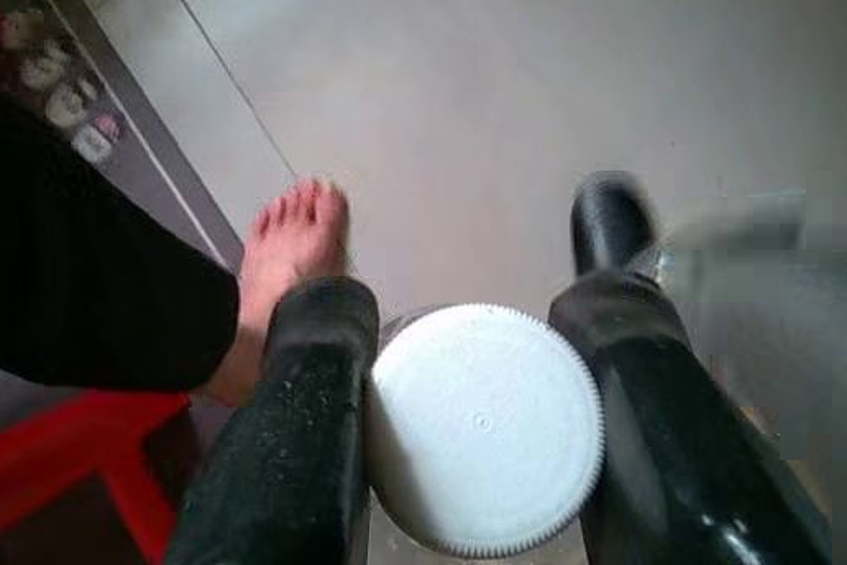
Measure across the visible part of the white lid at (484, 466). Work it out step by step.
True size ≈ 2.7 cm
Opposite edges: (484, 306), (484, 557)
Size in pixels = 557 - 306 = 251 px
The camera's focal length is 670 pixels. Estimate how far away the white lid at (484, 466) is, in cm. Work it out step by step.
Depth = focal length × true size / size in pixels = 670 × 2.7 / 251 = 7.2 cm
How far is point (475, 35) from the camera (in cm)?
62.0
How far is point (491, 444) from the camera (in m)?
0.073
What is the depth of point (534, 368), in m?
0.075
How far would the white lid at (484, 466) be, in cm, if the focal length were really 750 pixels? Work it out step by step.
Depth = focal length × true size / size in pixels = 750 × 2.7 / 251 = 8.1 cm
